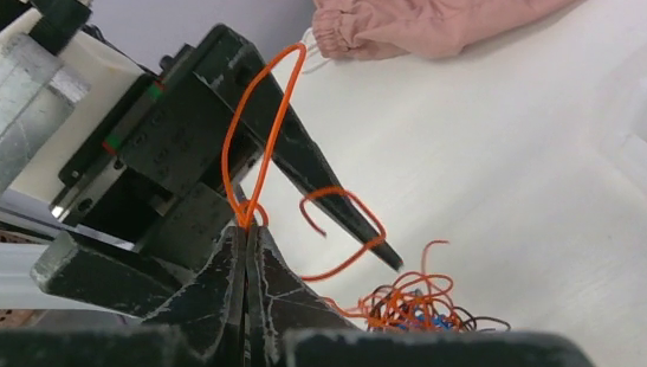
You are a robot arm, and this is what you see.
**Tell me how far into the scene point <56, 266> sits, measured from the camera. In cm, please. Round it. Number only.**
16

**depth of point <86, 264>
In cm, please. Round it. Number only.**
17

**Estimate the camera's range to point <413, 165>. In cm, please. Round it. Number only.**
53

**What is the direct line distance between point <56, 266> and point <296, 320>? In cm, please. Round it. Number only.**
12

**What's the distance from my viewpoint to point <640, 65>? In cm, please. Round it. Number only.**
45

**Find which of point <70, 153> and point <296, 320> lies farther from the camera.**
point <70, 153>

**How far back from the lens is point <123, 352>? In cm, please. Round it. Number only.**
3

